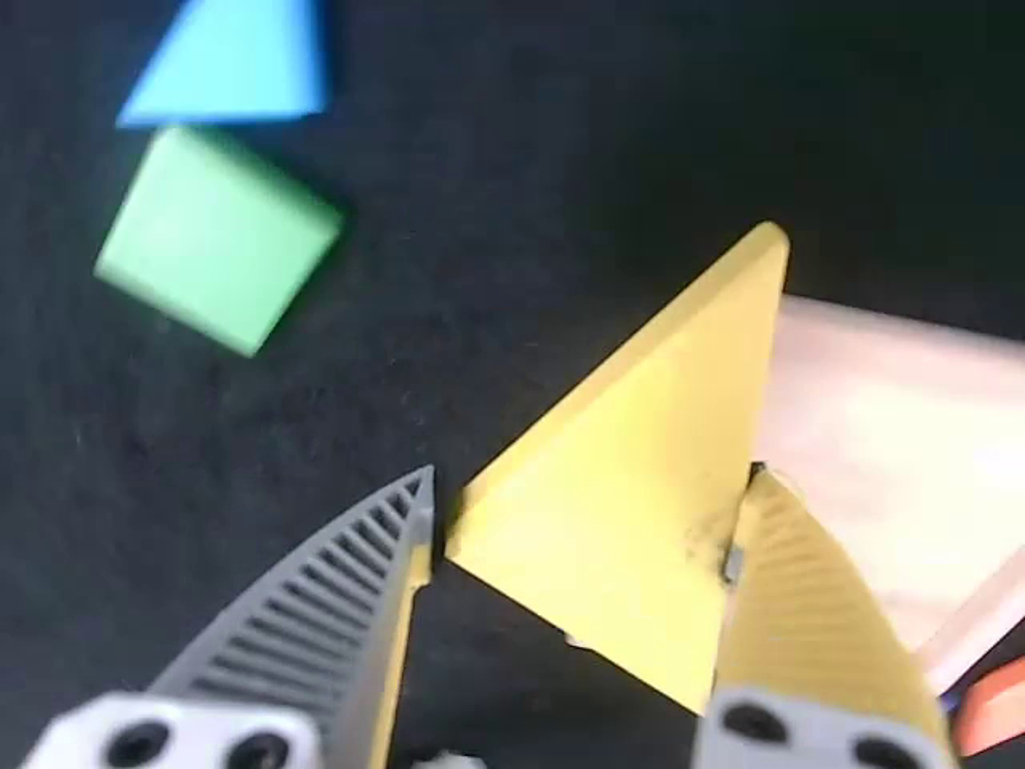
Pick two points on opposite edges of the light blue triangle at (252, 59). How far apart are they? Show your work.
Real span ≈ 3.1 cm
Edges: (147, 64), (325, 57)
Span in the image = √((325 − 147)² + (64 − 57)²) = 178 px
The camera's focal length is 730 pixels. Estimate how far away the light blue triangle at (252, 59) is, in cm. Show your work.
Distance = focal length × real span / span in the image = 730 × 3.1 / 178 = 12.7 cm
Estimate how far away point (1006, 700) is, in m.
0.224
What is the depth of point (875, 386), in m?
0.155
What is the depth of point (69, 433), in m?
0.179
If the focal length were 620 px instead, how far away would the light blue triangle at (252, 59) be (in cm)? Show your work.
Distance = focal length × real span / span in the image = 620 × 3.1 / 178 = 10.8 cm
